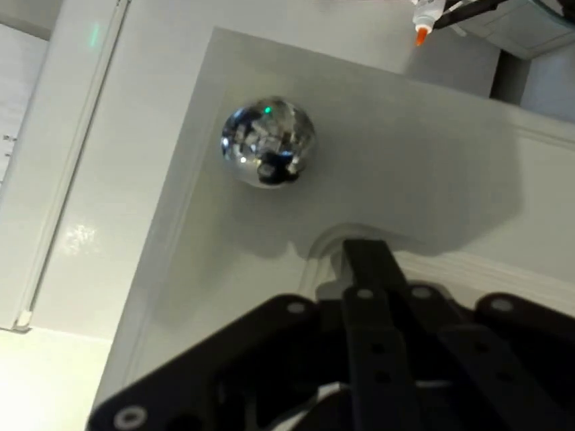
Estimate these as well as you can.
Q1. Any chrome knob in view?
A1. yep

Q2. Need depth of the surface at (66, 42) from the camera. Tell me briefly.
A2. Estimated at 75.5 centimeters.

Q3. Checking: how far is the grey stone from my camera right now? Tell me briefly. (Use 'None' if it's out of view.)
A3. None

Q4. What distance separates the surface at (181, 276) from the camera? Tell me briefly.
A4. 17.5 centimeters from the camera.

